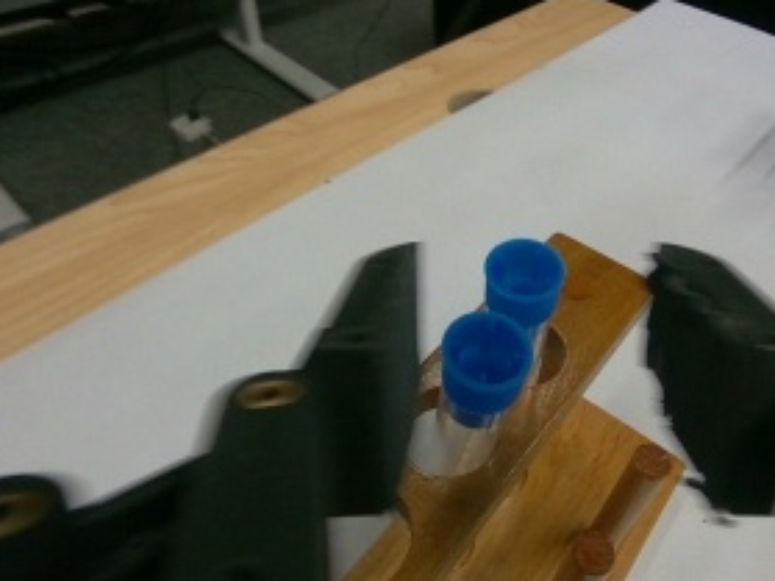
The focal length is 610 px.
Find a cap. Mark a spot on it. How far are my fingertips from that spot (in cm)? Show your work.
Where the fingertips would meet: pixel (532, 313), depth ≈ 11.4 cm
Cap: pixel (523, 265), depth ≈ 12.5 cm
Forward = object depth − fingertip depth = 12.5 − 11.4 = 1.1 cm
Right of the fingertips ≈ -0.1 cm
Down from the fingertips ≈ -0.9 cm
Distance = √(forward² + right² + down²) = √(1.1² + (-0.1)² + (-0.9)²) = 1.4 cm
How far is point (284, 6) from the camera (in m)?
1.920
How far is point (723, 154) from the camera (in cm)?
38.2
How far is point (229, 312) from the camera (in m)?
0.263
